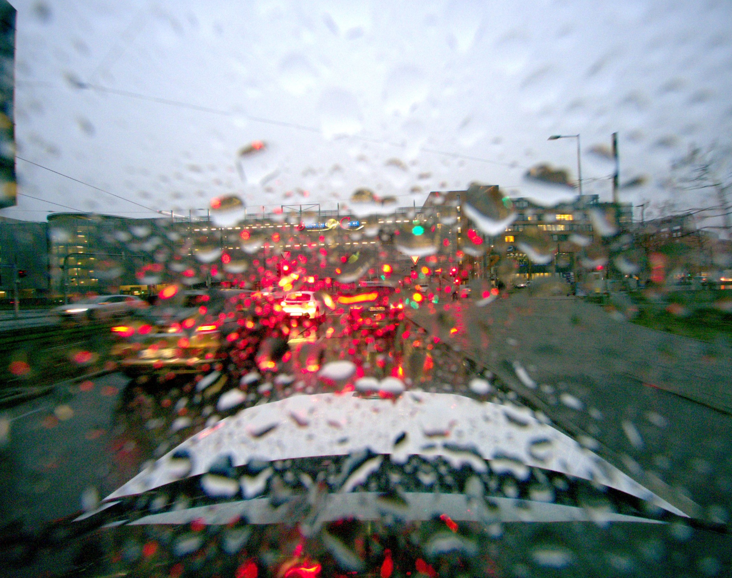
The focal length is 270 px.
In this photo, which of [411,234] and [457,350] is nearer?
[457,350]

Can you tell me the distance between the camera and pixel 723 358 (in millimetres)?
4603

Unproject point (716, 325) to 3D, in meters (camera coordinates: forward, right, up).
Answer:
(7.53, 9.49, -1.03)

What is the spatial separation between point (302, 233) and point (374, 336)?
14.5 m

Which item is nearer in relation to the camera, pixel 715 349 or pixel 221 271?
pixel 715 349

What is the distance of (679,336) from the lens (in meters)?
6.17

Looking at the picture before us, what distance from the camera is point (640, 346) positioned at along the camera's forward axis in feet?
18.7

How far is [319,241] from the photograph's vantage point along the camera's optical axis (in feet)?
251

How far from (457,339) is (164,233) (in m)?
95.9

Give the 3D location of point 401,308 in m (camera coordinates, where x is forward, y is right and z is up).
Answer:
(8.52, 0.95, -0.63)

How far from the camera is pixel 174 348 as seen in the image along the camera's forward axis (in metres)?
4.32

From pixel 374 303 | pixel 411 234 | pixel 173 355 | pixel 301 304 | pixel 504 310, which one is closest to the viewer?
pixel 173 355

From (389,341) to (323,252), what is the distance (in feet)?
232

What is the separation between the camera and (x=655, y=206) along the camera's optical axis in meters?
9.31

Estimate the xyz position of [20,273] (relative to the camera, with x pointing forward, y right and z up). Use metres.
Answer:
(18.24, -23.38, 0.92)

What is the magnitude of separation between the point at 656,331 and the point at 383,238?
16.7m

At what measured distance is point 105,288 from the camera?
79.9 metres

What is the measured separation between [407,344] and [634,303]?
13.3m

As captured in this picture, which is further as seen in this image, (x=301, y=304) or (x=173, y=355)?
(x=301, y=304)

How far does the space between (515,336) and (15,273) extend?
2958 cm

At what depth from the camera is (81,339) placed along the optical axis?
883 centimetres

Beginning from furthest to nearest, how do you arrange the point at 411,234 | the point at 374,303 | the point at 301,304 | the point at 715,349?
the point at 411,234 → the point at 301,304 → the point at 374,303 → the point at 715,349

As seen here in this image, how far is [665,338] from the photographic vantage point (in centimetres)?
609
